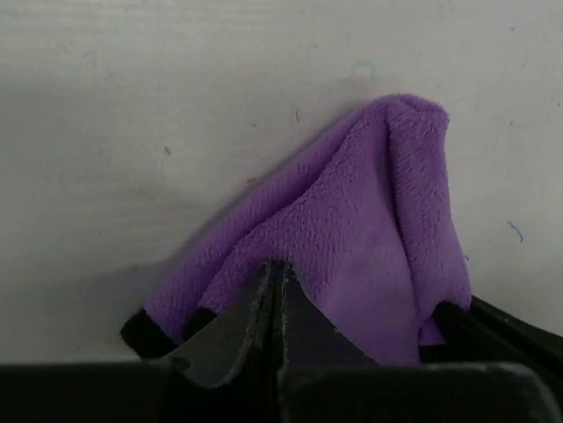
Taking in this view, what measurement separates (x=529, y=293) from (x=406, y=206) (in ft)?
0.541

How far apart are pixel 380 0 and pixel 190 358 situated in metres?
0.156

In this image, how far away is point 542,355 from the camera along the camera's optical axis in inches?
6.81

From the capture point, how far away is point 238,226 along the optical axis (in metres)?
0.160

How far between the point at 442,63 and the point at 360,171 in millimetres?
74

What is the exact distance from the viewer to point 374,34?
0.177 meters

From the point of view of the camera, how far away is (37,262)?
0.138 m

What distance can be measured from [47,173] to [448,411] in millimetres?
132

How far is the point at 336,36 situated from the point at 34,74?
0.103 metres

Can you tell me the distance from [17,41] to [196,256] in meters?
0.082

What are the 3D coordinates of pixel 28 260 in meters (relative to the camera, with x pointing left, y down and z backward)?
(0.075, 0.014, -0.137)

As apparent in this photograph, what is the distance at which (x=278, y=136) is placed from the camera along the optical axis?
0.550 ft

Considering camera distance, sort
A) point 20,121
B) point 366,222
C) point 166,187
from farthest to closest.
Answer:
point 366,222 > point 166,187 > point 20,121

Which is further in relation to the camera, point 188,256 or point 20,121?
point 188,256

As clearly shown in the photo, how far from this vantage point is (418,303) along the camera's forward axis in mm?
202

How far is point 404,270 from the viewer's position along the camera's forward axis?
0.192 m

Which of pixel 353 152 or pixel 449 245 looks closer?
pixel 353 152

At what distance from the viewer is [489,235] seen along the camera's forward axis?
0.250 metres

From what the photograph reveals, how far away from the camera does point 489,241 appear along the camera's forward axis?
0.823 ft

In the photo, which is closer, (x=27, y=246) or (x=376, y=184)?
(x=27, y=246)

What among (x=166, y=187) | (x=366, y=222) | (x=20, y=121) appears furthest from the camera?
(x=366, y=222)

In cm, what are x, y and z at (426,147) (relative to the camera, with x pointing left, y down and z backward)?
(-5.6, -2.5, -17.0)

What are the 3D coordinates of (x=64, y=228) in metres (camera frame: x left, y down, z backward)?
(0.065, 0.005, -0.140)
